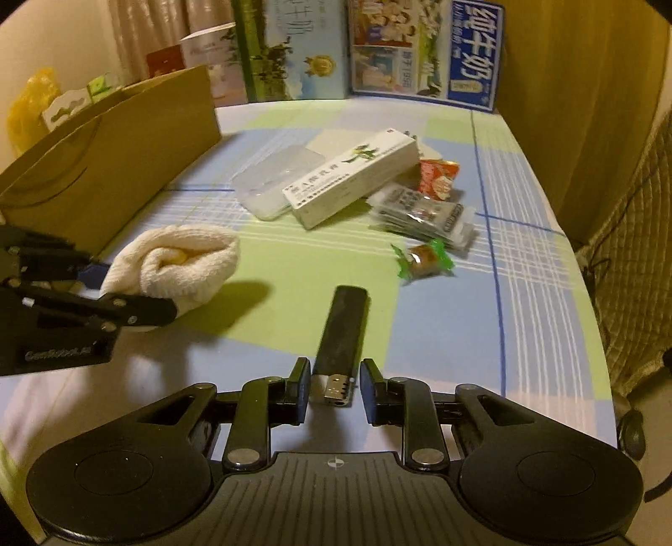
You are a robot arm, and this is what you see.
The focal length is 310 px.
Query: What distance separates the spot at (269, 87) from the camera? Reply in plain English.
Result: Measured from the camera, the spot at (269, 87) is 20.1in away.
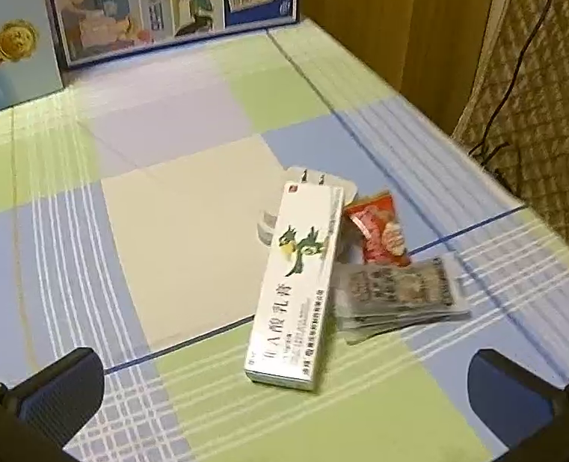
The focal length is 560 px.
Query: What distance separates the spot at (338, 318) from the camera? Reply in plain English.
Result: Measured from the camera, the spot at (338, 318) is 13.3in away.
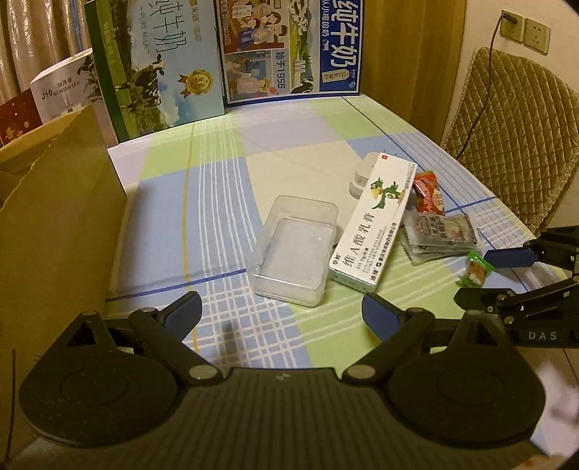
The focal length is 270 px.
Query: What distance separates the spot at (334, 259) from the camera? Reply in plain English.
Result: Measured from the camera, the spot at (334, 259) is 7.6in away.
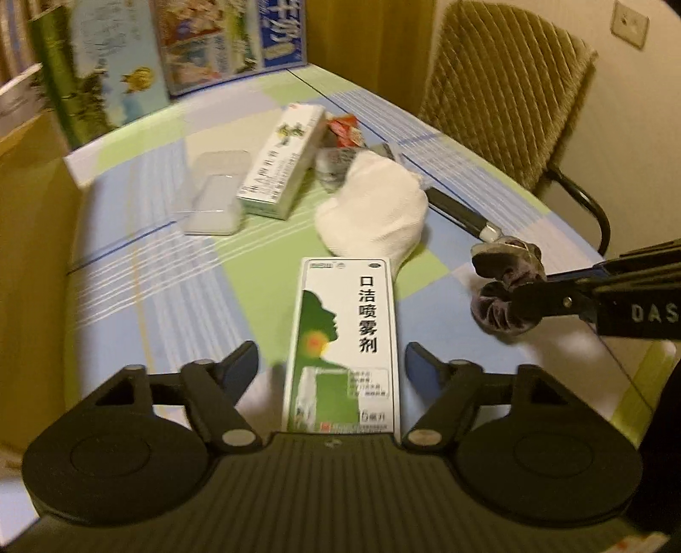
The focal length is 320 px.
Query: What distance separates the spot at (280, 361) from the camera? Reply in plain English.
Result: Measured from the camera, the spot at (280, 361) is 7.3in away.
